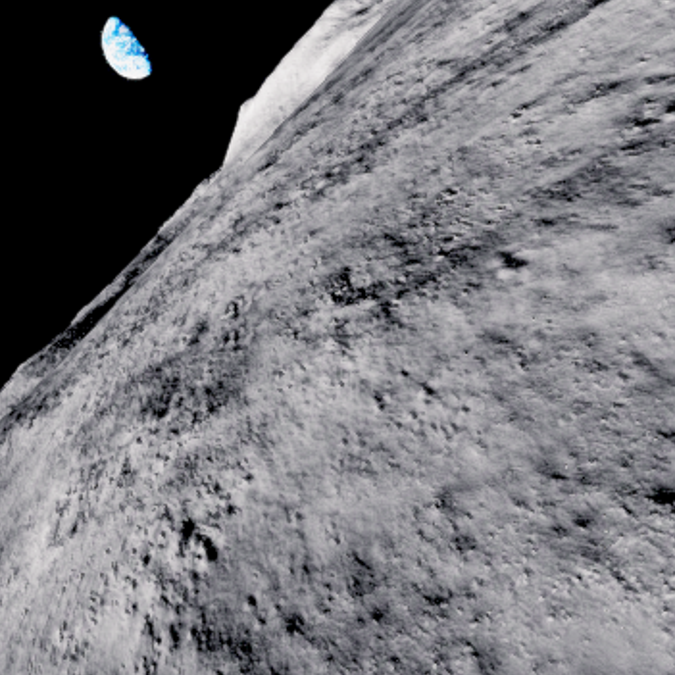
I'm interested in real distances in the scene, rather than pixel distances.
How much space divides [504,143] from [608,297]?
35.2ft

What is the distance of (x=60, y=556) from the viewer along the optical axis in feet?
86.2

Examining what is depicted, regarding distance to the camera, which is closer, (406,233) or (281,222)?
(406,233)

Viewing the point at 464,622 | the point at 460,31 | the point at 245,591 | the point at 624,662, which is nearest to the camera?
the point at 624,662

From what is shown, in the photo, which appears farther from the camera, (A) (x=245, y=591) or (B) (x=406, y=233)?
(B) (x=406, y=233)

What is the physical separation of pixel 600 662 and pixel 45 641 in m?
19.2

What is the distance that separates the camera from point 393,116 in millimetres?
36052

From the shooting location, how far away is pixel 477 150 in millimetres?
22660

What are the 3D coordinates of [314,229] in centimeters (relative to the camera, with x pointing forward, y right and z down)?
(3151, -108, -555)

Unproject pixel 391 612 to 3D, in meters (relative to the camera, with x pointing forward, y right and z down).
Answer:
(11.06, 1.00, 4.90)

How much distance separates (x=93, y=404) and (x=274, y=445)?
31.9m

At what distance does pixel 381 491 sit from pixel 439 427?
6.15ft

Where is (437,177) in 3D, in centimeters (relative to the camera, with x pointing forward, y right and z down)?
(2380, 399, -629)

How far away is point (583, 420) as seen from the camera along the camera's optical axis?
10.9 meters

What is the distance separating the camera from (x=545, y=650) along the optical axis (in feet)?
28.4

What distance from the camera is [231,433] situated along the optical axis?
21.3m

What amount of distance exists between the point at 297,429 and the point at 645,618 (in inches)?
449

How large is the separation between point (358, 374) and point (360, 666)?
27.5 feet

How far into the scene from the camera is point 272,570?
14.4 meters

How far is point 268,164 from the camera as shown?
214ft

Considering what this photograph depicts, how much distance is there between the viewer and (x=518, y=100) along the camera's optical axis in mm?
23072

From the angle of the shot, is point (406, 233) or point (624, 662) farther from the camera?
point (406, 233)

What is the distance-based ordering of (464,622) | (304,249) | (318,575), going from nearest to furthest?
(464,622)
(318,575)
(304,249)
